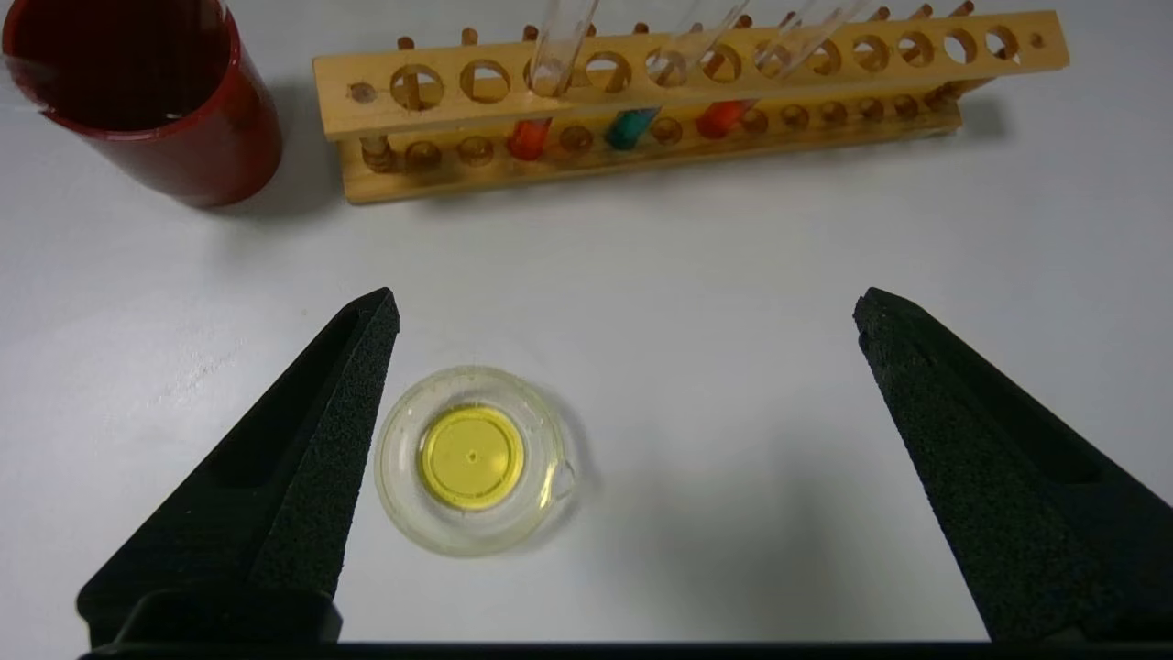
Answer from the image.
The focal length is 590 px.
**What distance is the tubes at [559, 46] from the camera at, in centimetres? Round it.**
24 centimetres

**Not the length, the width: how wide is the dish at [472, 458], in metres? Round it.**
0.10 metres

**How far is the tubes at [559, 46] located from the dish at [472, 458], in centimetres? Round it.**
21 centimetres

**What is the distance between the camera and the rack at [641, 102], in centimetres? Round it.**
28 centimetres

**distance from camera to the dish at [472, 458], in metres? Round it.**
0.32 metres

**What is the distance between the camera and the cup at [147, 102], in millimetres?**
282 millimetres

